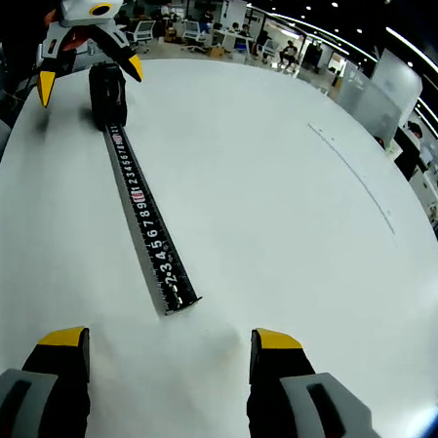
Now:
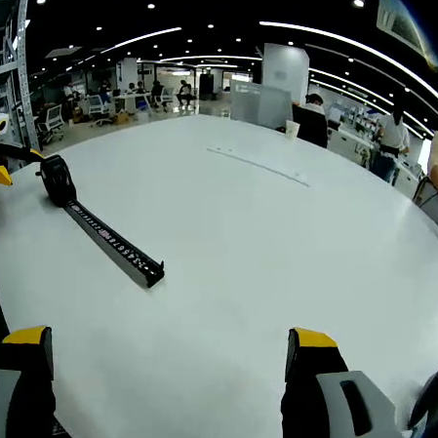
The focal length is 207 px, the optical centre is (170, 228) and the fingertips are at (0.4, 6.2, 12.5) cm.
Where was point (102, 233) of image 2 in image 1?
[135, 195]
